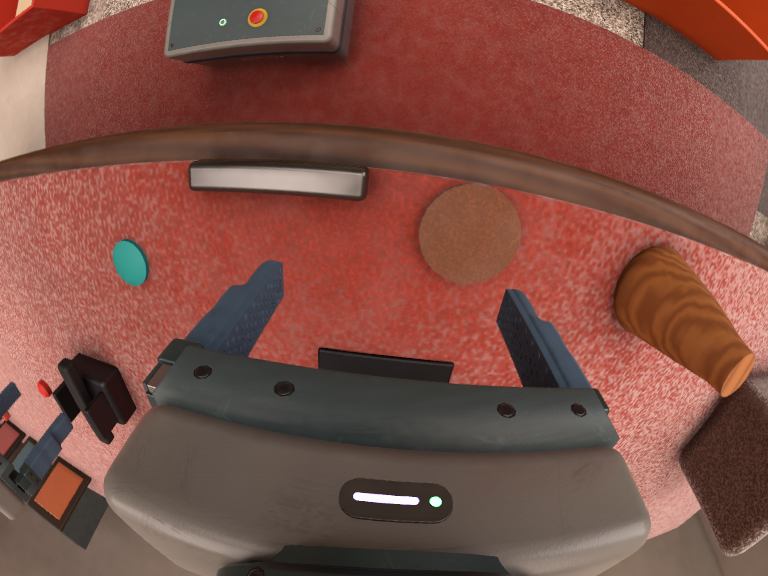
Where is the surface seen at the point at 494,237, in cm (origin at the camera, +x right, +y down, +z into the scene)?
(8.4, -3.8, 24.3)

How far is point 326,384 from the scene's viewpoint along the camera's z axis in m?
0.07

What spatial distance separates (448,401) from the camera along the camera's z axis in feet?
0.23

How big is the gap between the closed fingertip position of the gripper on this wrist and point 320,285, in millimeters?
126

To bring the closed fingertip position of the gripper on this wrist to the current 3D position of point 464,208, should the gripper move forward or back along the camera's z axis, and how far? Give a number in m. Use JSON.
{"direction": "forward", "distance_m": 0.070}

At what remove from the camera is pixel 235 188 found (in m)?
0.22

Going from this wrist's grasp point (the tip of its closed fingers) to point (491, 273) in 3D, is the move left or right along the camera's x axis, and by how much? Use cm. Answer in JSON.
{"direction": "right", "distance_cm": 8.1}

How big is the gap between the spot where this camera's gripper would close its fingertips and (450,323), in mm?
137

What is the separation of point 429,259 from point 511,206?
75mm

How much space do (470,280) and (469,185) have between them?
76 millimetres

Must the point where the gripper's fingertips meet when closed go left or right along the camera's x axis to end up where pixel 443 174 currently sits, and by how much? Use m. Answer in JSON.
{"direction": "right", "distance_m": 0.039}

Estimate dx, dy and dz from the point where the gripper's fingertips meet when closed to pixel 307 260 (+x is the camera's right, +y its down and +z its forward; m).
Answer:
(-0.067, -0.024, 0.102)

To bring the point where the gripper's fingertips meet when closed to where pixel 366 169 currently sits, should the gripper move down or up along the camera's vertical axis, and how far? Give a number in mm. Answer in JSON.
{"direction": "up", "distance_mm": 82}

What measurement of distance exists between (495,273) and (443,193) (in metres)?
0.08

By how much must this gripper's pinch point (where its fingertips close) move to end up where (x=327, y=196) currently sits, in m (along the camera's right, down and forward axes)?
(-0.043, -0.064, 0.054)

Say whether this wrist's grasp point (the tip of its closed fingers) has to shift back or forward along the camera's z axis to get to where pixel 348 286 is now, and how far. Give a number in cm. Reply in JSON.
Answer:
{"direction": "forward", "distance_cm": 11.1}

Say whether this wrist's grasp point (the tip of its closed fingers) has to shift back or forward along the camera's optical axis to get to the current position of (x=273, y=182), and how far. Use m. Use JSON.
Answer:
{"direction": "forward", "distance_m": 0.049}

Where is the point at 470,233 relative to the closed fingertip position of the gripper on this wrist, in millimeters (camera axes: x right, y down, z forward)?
(60, -43, 79)

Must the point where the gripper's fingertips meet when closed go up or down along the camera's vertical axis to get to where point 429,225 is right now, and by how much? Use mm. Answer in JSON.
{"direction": "up", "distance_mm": 48}

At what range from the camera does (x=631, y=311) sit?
9.42 inches
